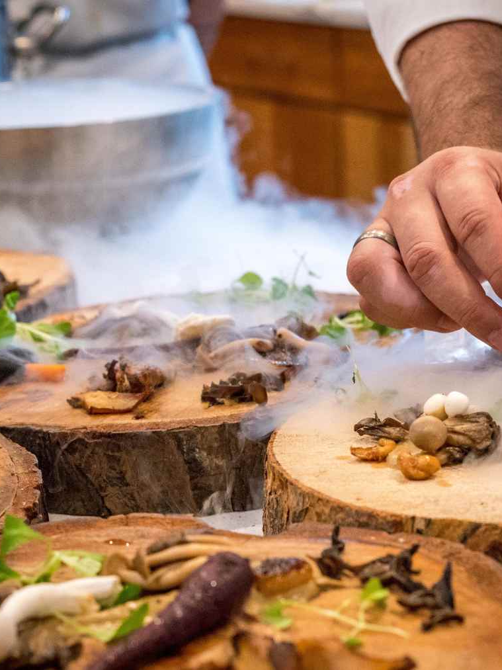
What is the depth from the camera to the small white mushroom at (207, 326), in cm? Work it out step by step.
Opposite edges: (174, 330), (233, 319)
Real span across the line of sight ≈ 3.3 cm
Span in the image = sqrt((233 - 174)^2 + (330 - 319)^2) = 60 px
Focal length ≈ 1750 px
Distance = focal length * real span / span in the image = 1750 * 3.3 / 60 = 96.2 cm
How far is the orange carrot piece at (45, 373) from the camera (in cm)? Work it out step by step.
Opposite edges: (24, 371), (65, 373)
Real span across the line of sight ≈ 2.2 cm
Span in the image = sqrt((65 - 24)^2 + (373 - 371)^2) = 41 px
Distance = focal length * real span / span in the image = 1750 * 2.2 / 41 = 93.9 cm
